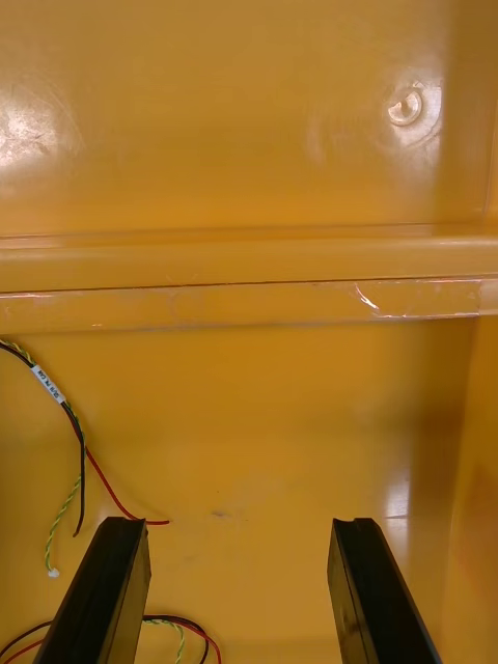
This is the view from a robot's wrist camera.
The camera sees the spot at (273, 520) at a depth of 24.8cm.
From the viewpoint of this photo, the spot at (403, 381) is 23.1cm away.
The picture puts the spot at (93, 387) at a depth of 22.3cm.
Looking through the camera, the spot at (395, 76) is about 19.3cm away.
